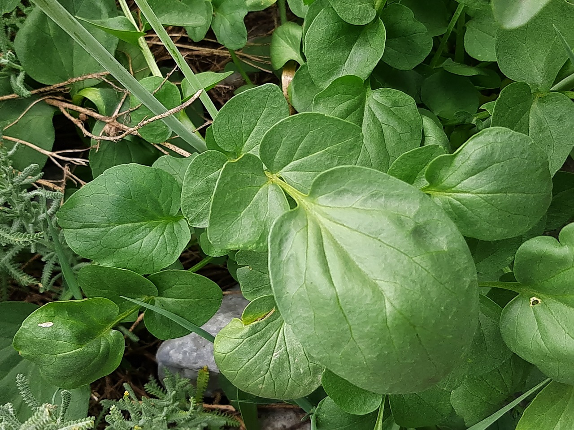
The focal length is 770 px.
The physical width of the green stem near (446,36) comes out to 0.1 inches.
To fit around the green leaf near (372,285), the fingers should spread 2.6 inches.
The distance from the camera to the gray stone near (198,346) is 14.2 inches.
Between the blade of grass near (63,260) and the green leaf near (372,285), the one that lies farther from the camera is the blade of grass.
